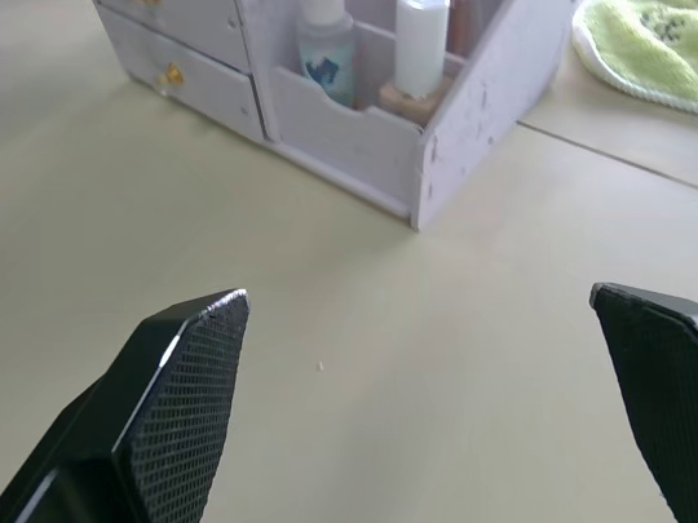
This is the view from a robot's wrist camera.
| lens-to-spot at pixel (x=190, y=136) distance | 36.3 cm. |
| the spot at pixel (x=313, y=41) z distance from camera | 26.3 cm. |
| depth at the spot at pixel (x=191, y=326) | 7.4 cm. |
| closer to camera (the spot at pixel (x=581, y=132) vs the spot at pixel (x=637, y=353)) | The spot at pixel (x=637, y=353). |
